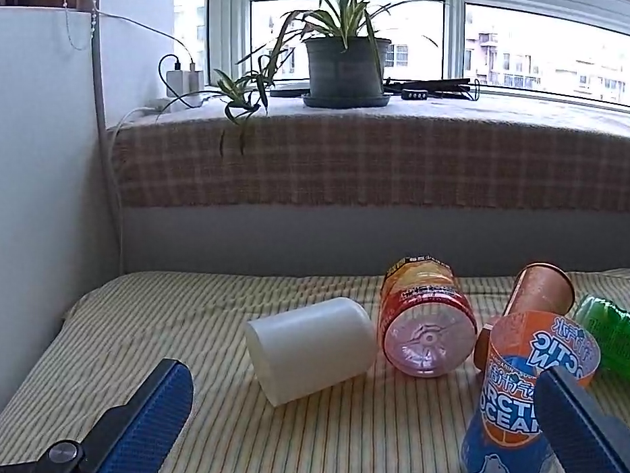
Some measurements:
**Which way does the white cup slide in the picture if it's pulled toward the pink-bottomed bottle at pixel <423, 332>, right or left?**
right

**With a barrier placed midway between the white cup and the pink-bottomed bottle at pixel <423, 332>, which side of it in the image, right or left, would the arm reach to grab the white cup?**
left

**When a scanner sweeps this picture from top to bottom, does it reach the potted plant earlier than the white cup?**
yes

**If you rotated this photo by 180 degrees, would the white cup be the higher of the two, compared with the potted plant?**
yes

